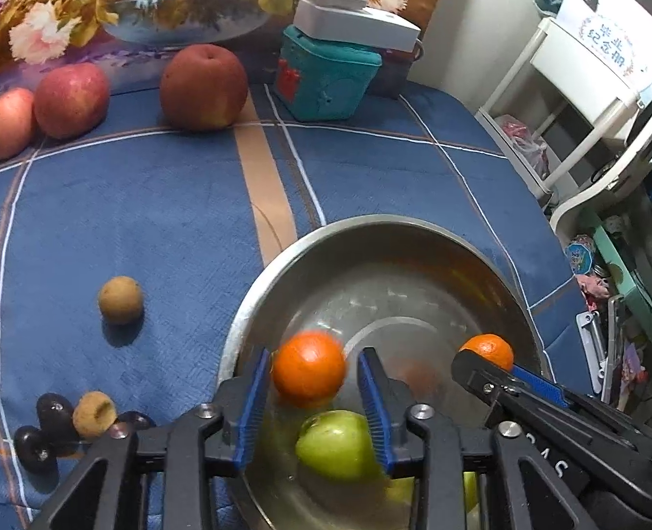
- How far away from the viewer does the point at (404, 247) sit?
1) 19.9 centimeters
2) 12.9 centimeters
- 1) 19.9 centimeters
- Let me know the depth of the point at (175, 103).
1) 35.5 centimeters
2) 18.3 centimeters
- 2) 18.3 centimeters
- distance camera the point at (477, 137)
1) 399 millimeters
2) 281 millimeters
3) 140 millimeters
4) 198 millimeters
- 1) 399 millimeters
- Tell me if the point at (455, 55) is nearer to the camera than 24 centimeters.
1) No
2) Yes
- 1) No
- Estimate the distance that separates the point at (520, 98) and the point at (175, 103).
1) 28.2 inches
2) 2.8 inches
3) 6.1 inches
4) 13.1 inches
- 1) 28.2 inches
